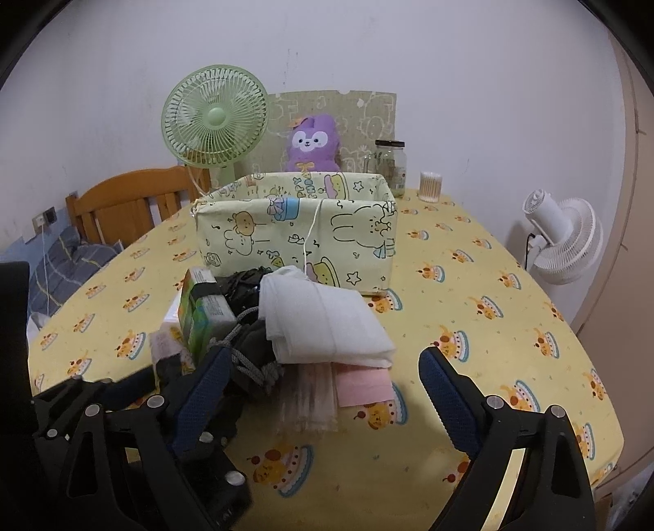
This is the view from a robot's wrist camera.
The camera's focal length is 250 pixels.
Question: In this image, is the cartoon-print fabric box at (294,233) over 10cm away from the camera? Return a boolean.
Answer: True

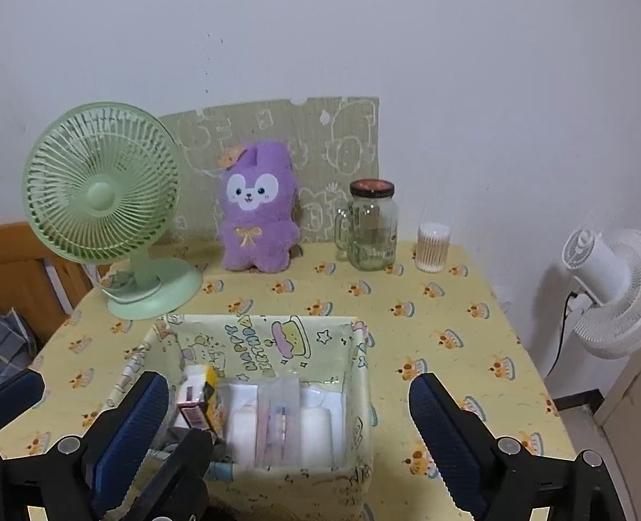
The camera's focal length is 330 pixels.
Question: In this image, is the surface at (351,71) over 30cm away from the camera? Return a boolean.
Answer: True

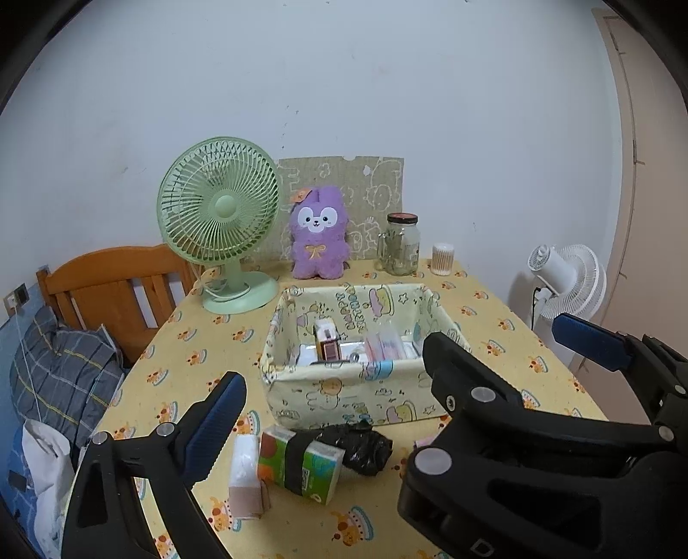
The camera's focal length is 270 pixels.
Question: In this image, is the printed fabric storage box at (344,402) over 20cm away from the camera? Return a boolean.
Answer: True

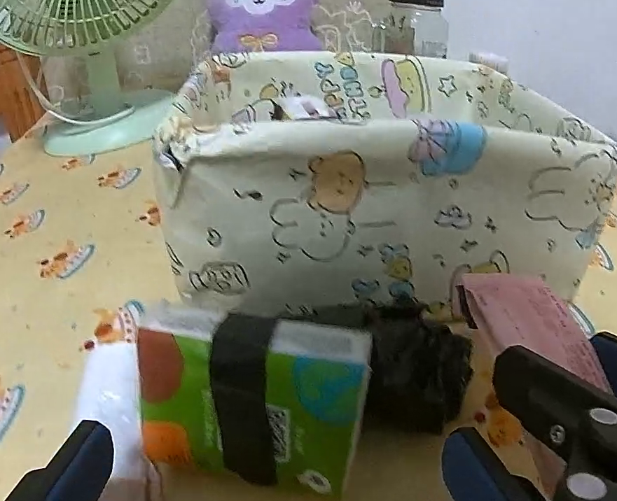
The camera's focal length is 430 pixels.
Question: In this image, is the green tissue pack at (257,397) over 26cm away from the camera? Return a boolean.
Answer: False

